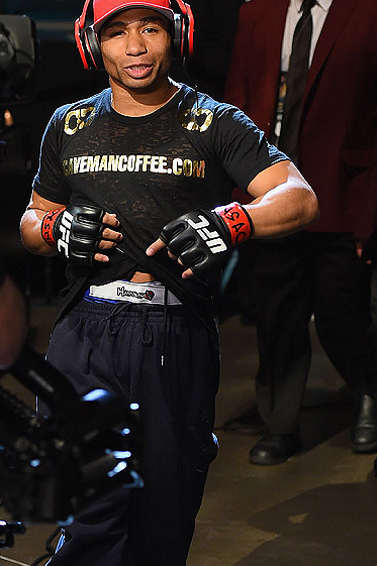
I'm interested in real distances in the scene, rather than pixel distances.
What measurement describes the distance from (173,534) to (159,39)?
135 cm

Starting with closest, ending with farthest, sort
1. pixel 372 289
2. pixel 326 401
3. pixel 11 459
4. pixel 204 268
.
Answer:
pixel 11 459
pixel 204 268
pixel 372 289
pixel 326 401

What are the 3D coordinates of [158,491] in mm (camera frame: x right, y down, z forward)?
(-81, 564, 3628)

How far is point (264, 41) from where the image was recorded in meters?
6.19

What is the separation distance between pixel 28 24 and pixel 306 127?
3416mm

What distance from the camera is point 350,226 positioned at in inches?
238

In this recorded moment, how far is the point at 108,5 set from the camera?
367cm

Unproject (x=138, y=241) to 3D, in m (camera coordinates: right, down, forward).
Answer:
(-0.13, -0.11, 3.64)

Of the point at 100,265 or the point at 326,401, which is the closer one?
the point at 100,265

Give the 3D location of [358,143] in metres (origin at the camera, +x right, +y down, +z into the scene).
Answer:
(0.76, -0.62, 6.13)

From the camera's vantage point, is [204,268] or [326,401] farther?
[326,401]

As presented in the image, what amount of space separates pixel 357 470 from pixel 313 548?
979 mm

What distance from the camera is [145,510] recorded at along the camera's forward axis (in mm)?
3634

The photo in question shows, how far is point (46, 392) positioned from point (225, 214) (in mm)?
1225

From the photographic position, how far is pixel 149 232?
3654 millimetres

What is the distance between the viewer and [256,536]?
511 cm

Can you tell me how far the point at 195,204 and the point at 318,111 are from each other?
2495 millimetres

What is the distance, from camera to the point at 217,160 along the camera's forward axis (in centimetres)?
372

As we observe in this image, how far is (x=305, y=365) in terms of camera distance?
610 cm

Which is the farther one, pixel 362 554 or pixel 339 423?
pixel 339 423

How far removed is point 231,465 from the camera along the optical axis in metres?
5.97

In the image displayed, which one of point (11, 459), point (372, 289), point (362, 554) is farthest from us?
point (372, 289)

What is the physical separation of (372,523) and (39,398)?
9.91ft
